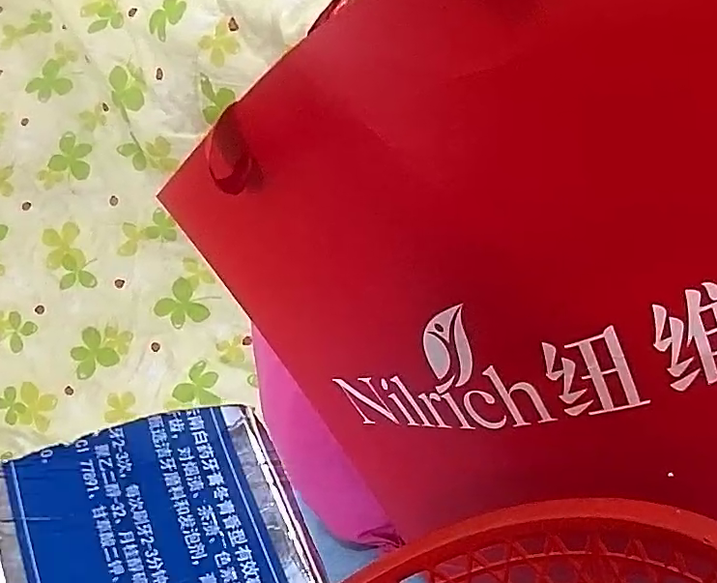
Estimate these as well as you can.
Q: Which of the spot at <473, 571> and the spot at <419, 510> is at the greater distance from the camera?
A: The spot at <419, 510> sits farther back.
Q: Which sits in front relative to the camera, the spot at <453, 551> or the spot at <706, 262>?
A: The spot at <706, 262> sits closer.
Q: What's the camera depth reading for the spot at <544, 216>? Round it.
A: Looks like 19 cm.
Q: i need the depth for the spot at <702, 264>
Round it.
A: It's 18 cm away.
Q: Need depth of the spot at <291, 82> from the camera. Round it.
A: Its depth is about 20 cm.
